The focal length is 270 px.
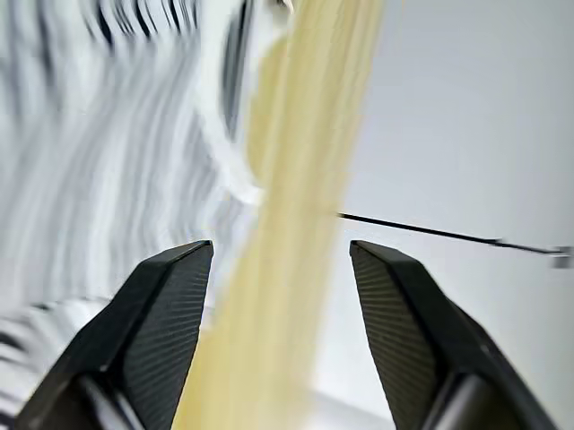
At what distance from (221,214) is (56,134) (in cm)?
14.3

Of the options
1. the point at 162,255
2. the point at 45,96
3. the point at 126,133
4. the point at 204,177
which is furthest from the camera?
the point at 204,177

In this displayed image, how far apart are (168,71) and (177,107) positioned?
0.020 m

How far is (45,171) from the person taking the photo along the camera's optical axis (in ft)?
0.371

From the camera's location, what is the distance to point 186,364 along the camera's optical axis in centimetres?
7.9

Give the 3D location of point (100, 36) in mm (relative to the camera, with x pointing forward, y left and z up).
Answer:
(119, 82, 86)

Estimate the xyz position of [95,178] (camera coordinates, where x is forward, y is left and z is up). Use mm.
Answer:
(134, 94, 26)

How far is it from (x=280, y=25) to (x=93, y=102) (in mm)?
219

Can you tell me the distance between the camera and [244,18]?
0.702 ft

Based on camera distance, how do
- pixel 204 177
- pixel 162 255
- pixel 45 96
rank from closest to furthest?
1. pixel 162 255
2. pixel 45 96
3. pixel 204 177

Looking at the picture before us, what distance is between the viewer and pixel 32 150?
4.21 inches

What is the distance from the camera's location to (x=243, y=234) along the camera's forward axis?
0.983 feet

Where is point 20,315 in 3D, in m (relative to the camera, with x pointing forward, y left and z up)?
(0.114, 0.113, -0.036)

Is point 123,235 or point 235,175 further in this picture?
point 235,175

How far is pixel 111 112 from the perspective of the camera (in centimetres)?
13.4

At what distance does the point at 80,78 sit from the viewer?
0.381 ft

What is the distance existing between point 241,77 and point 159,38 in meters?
0.092

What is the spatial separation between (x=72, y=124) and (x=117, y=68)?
3.6 centimetres

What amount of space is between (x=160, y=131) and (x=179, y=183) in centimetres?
3.8

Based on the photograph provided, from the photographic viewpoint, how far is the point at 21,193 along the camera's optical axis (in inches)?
4.20

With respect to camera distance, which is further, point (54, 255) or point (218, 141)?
point (218, 141)

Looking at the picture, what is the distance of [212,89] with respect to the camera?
0.654ft
